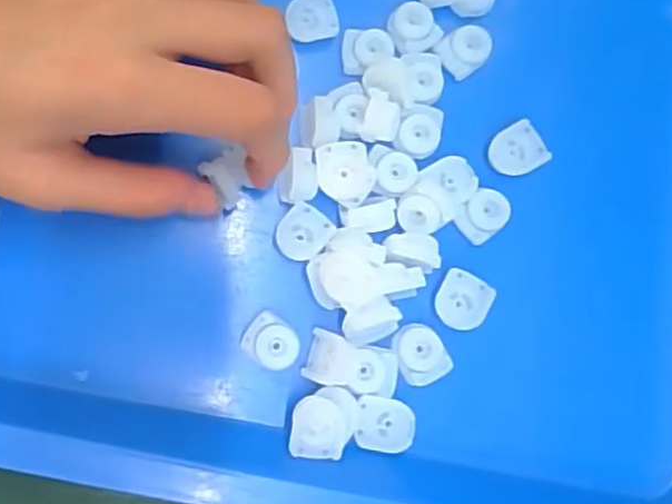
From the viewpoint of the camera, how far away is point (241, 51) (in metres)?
0.195

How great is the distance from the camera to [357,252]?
23.3 centimetres

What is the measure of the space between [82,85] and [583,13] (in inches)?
7.82

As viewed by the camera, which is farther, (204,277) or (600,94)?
(600,94)

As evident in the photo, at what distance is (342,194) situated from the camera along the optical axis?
236 mm

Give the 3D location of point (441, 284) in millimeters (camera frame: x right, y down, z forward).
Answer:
(33, 10, 247)

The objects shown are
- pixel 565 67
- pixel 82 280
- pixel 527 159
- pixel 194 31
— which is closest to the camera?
pixel 194 31

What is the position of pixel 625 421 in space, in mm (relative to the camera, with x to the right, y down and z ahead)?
(95, 55, 268)

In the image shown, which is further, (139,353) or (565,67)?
(565,67)

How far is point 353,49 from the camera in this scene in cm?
24.6

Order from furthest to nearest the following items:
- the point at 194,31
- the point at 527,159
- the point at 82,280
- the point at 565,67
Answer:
1. the point at 565,67
2. the point at 527,159
3. the point at 82,280
4. the point at 194,31

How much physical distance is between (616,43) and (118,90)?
199 mm

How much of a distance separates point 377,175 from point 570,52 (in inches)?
3.90

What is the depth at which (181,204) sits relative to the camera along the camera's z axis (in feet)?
0.720

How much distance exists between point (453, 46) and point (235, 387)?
0.470ft

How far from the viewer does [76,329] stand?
0.229 meters

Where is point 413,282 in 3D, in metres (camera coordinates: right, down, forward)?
(0.023, 0.009, 0.237)

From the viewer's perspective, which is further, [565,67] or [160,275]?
[565,67]

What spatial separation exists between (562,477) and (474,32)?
15.2 centimetres

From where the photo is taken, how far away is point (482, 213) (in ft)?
0.821

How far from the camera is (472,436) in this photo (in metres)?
0.253

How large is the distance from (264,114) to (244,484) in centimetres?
10.9

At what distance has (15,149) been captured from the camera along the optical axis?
18.0 cm
